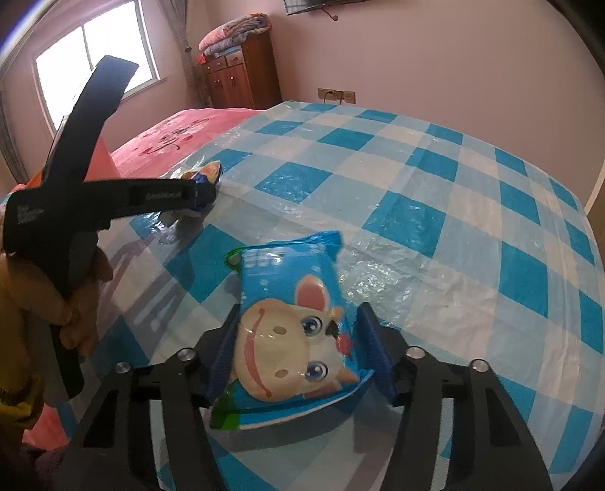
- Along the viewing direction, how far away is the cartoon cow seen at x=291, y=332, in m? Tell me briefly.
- Roughly 0.092 meters from the viewpoint.
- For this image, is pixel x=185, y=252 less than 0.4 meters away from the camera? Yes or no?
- yes
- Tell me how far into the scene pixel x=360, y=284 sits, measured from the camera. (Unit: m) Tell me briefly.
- Roughly 0.139 meters.
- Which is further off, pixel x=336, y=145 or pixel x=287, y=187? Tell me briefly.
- That would be pixel x=336, y=145.
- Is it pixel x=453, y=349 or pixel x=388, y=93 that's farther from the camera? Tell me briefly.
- The more distant is pixel x=388, y=93.
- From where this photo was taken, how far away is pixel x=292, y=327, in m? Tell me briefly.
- Approximately 0.093 meters.
